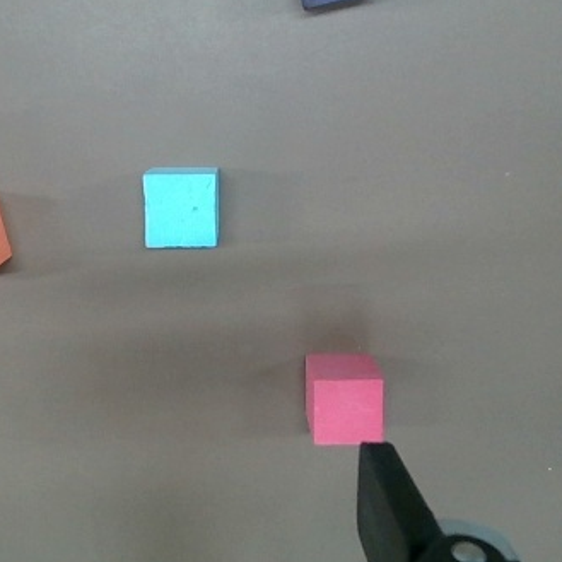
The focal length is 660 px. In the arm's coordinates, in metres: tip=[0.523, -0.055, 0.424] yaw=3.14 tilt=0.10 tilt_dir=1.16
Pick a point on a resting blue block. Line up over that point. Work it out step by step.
Resting blue block: pixel (178, 193)
Going straight down, the gripper lands at: (213, 201)
Error right in the image: about -0.027 m
Error up in the image: about 0.007 m
Image right, in the arm's axes = (cos(yaw), sin(yaw)) = (cos(3.14), sin(3.14)) = (-1.000, 0.002)
Image up, in the arm's axes = (-sin(yaw), cos(yaw)) = (-0.002, -1.000)
Move = error right * image right + error up * image up = -0.027 * (-1.000, 0.002) + 0.007 * (-0.002, -1.000) = (0.027, -0.007) m
New position = tip + move = (0.523, -0.055) + (0.027, -0.007) = (0.550, -0.062) m
Length of the move = sqrt(0.027^2 + (-0.007)^2) = 0.028 m
Lined up before the move (within 0.02 m)? 0.028 >= 0.02, so no
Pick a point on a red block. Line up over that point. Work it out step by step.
Red block: pixel (345, 385)
Going straight down, the gripper lands at: (213, 201)
Error right in the image: about 0.108 m
Error up in the image: about -0.157 m
Image right, in the arm's axes = (cos(yaw), sin(yaw)) = (cos(3.14), sin(3.14)) = (-1.000, 0.002)
Image up, in the arm's axes = (-sin(yaw), cos(yaw)) = (-0.002, -1.000)
Move = error right * image right + error up * image up = 0.108 * (-1.000, 0.002) + (-0.157) * (-0.002, -1.000) = (-0.108, 0.157) m
New position = tip + move = (0.523, -0.055) + (-0.108, 0.157) = (0.415, 0.102) m
Length of the move = sqrt((-0.108)^2 + 0.157^2) = 0.191 m
Lined up before the move (within 0.02 m)? 0.191 >= 0.02, so no
